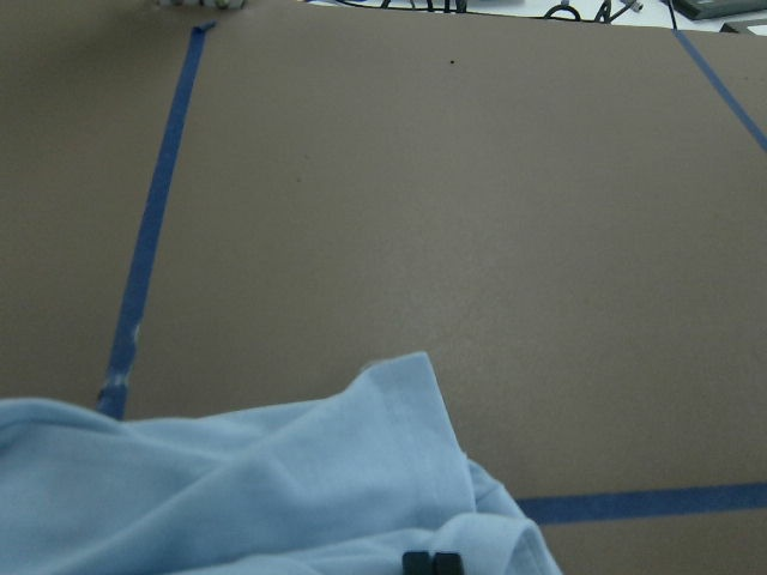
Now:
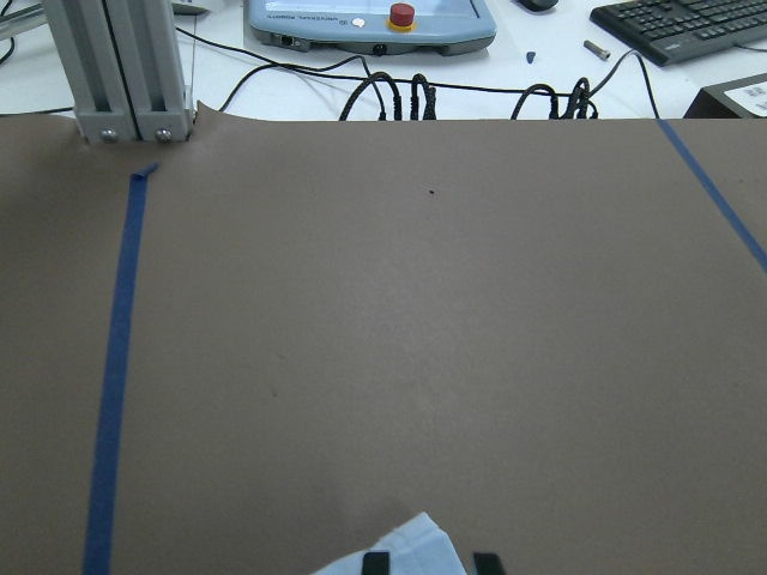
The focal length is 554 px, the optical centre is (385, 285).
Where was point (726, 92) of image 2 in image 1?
[749, 27]
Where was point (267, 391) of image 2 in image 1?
[296, 177]
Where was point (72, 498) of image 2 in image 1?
[130, 225]
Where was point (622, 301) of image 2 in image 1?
[619, 150]
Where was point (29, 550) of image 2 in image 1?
[94, 252]
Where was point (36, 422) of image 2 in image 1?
[105, 176]
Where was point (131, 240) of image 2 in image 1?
[189, 71]
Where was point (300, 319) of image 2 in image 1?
[328, 134]
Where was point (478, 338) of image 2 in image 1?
[483, 162]
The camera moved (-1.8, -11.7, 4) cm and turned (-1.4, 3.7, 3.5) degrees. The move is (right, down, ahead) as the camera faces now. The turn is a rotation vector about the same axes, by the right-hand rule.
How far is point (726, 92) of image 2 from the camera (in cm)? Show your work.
In image 1: (749, 27)
Lens distortion: small
Corrected for the turn = (749, 27) rotated by (1.4, -3.7, -3.5) degrees = (688, 0)
Disparity in y = 0 - 92 = -92 px
Pixels from centre = 0 - 285 = -285 px
Depth = (focal length * move down - pixels from centre * move ahead) / disparity = (554 * (-11.7) - (-285) * 4) / (-92) = (-6481.8 - (-1140)) / (-92) = -5341.8 / (-92) = 58.1 cm
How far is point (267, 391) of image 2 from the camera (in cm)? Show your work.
In image 1: (296, 177)
Lens distortion: small
Corrected for the turn = (296, 177) rotated by (1.4, -3.7, -3.5) degrees = (251, 168)
Disparity in y = 168 - 391 = -223 px
Pixels from centre = 168 - 285 = -117 px
Depth = (focal length * move down - pixels from centre * move ahead) / disparity = (554 * (-11.7) - (-117) * 4) / (-223) = (-6481.8 - (-468)) / (-223) = -6013.8 / (-223) = 27.0 cm
